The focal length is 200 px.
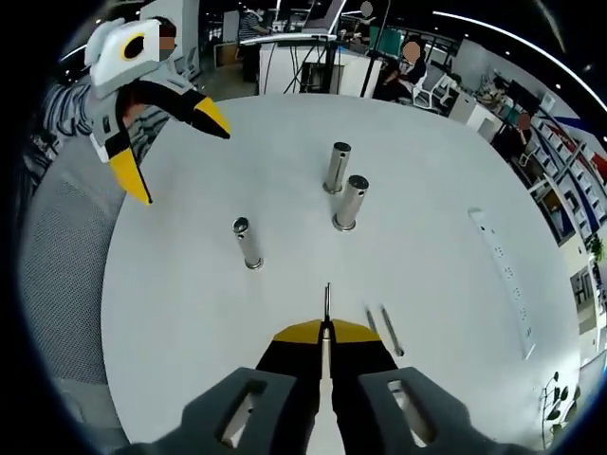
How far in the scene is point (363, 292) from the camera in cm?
18.5

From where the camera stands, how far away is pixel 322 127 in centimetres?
34.5

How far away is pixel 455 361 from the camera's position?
146 millimetres

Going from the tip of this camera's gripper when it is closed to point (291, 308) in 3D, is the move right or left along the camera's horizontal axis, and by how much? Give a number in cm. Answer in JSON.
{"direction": "left", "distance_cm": 2.6}

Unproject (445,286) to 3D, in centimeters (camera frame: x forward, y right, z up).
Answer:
(19.7, 15.5, -6.7)

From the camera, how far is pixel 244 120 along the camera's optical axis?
0.336 metres

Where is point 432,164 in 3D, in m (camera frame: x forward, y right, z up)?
(0.337, 0.232, 0.134)

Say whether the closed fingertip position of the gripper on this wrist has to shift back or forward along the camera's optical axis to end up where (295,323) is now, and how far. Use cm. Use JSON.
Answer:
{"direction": "forward", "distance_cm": 3.7}

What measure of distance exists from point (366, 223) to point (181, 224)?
8.76 inches

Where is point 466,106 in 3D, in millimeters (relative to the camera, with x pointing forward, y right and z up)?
(1914, 2262, 1879)

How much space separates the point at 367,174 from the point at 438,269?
6.57 inches

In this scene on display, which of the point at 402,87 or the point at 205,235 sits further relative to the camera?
the point at 402,87

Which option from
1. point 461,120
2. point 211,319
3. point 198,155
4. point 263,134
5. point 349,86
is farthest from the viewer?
point 461,120

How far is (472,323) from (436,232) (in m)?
0.136

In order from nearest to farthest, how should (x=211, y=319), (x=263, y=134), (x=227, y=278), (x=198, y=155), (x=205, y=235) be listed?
1. (x=211, y=319)
2. (x=227, y=278)
3. (x=205, y=235)
4. (x=198, y=155)
5. (x=263, y=134)

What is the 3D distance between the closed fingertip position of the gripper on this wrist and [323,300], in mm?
52

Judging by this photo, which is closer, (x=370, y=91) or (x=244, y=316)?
(x=244, y=316)

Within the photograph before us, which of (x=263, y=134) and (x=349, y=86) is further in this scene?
(x=349, y=86)

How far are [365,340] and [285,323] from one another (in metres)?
0.101

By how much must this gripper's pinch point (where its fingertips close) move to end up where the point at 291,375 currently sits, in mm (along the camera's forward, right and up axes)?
(-71, -12, 12)

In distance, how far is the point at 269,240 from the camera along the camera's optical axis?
0.668 ft

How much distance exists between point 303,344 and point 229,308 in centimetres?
11.3

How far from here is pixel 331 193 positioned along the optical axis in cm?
25.0

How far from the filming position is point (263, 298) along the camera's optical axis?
171 mm

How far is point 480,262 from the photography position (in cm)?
22.4

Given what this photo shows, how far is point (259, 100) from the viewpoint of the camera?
15.86 inches

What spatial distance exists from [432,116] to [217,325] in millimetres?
813
